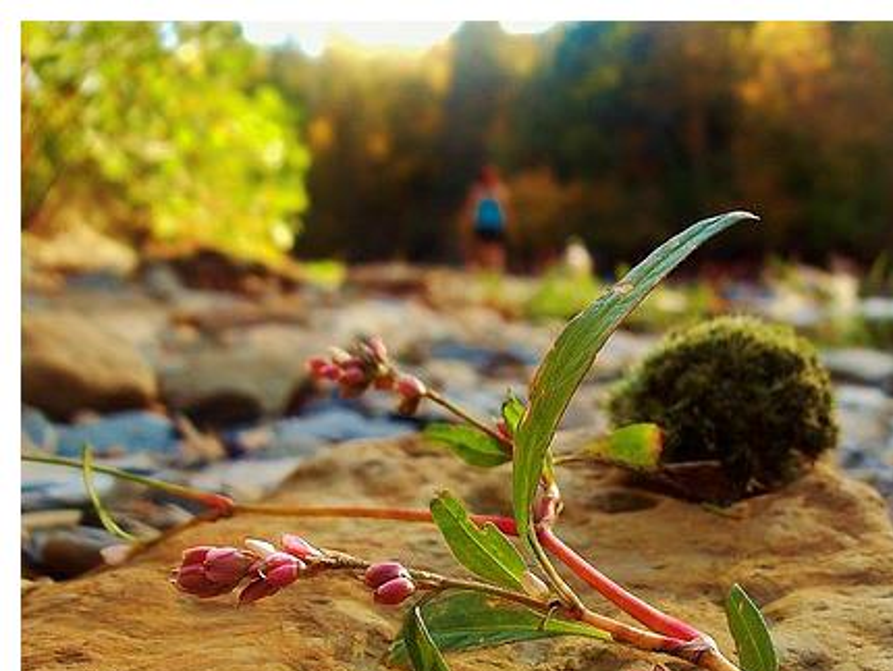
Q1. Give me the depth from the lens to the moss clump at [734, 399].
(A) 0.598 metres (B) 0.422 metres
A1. (B) 0.422 metres

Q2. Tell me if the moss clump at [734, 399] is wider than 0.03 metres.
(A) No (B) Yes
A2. (B) Yes

